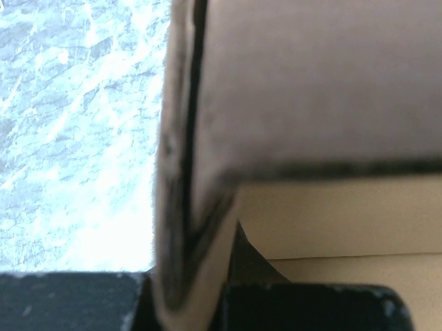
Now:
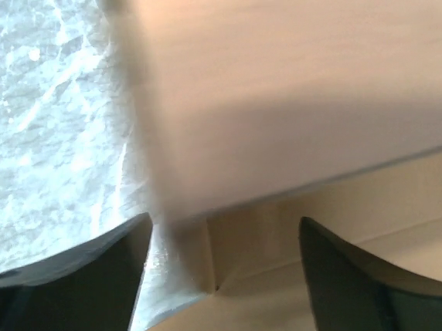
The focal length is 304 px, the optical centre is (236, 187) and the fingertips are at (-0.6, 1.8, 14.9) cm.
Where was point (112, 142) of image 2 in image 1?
[138, 160]
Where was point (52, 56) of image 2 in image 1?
[81, 60]
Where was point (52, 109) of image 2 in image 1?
[79, 119]
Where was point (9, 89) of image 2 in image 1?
[38, 95]
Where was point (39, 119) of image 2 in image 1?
[66, 130]
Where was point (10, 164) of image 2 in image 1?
[38, 177]
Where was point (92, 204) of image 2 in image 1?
[116, 224]
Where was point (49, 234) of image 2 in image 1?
[75, 253]
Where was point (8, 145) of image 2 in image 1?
[36, 157]
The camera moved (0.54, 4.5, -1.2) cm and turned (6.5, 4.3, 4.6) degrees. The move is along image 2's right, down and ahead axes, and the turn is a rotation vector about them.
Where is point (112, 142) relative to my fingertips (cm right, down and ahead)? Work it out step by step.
Match in image 1: (138, 160)
Lens distortion: small
Corrected for the turn = (138, 160) rotated by (-6.5, -4.3, -4.6) degrees = (112, 203)
Shift in y = 203 - 142 = 61 px
Pixels from centre = 203 - 187 = 16 px
Depth = (focal length · move down - pixels from centre · move ahead) / shift = (304 · 4.5 - 16 · (-1.2)) / 61 = (1368 - (-19.2)) / 61 = 1387.2 / 61 = 22.7 cm
Right of the camera = (x - centre x) · depth / focal length = (112 - 236) · 22.7 / 304 = -9.3 cm
Down from the camera = (y - centre y) · depth / focal length = (142 - 187) · 22.7 / 304 = -3.4 cm
Offset = (right, down, depth) - fingertips = (-9.3, -3.4, 22.7) - (-0.6, 1.8, 14.9) = (-8.7, -5.2, 7.8) cm
Between the fingers? no
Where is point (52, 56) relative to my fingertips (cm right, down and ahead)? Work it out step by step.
Match in image 1: (81, 60)
Lens distortion: small
Corrected for the turn = (81, 60) rotated by (-6.5, -4.3, -4.6) degrees = (49, 108)
Shift in y = 108 - 56 = 52 px
Pixels from centre = 108 - 187 = -79 px
Depth = (focal length · move down - pixels from centre · move ahead) / shift = (304 · 4.5 - (-79) · (-1.2)) / 52 = (1368 - 94.8) / 52 = 1273.2 / 52 = 24.5 cm
Right of the camera ≈ -15.0 cm
Down from the camera ≈ -10.7 cm
Offset = (right, down, depth) - fingertips = (-15.0, -10.7, 24.5) - (-0.6, 1.8, 14.9) = (-14.4, -12.5, 9.6) cm
Between the fingers? no
